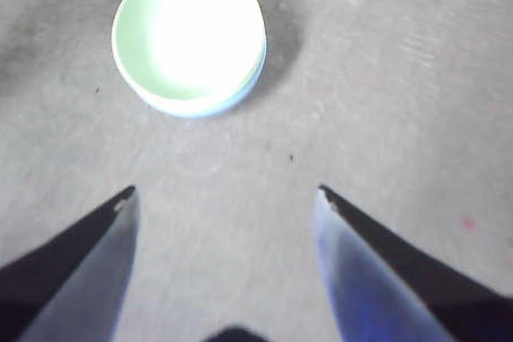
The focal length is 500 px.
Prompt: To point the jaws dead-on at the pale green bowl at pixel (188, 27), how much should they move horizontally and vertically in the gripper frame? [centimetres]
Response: Left 4.1 cm, then down 4.4 cm.

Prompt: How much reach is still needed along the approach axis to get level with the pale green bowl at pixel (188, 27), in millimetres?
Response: 404 mm.

